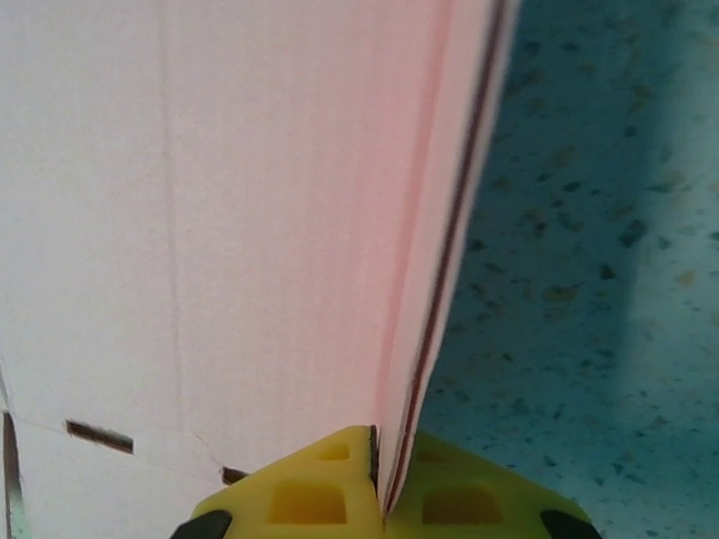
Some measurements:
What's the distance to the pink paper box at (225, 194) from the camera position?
About 3.9in.
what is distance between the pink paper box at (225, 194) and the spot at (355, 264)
~1.1in
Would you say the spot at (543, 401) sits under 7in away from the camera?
Yes.
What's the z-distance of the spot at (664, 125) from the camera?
Its depth is about 2.8in.
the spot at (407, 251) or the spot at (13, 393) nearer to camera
It's the spot at (407, 251).
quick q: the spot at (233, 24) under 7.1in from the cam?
Yes.
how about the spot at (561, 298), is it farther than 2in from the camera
Yes.
